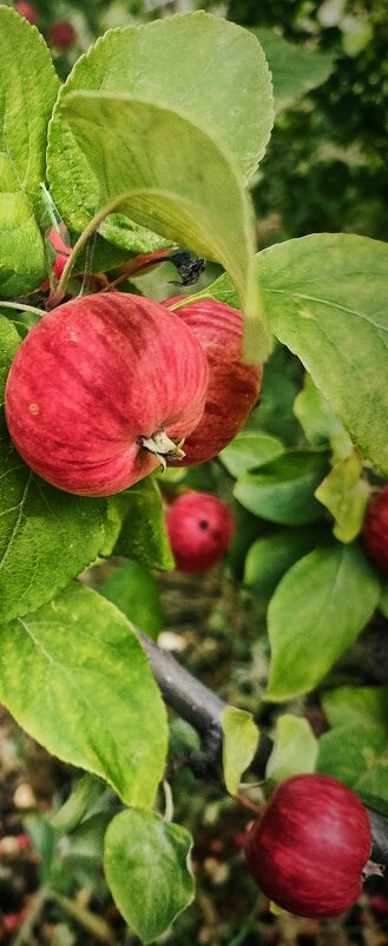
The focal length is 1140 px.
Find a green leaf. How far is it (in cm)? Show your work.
Pixel: (155, 184)
Edges: (58, 106), (265, 328)
Apparent size = √((265 - 58)² + (328 - 106)²) = 304 px
Physical size ≈ 6.5 cm
Depth = focal length · physical size / apparent size = 1140 · 6.5 / 304 = 24.4 cm
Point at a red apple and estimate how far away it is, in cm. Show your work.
Pixel: (221, 377)
Edges: (217, 302), (218, 452)
Apparent size = √((218 - 217)² + (452 - 302)²) = 150 px
Physical size ≈ 4.3 cm
Depth = focal length · physical size / apparent size = 1140 · 4.3 / 150 = 32.7 cm
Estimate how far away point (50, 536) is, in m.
0.33
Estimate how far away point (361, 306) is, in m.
0.30
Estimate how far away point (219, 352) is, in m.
0.32
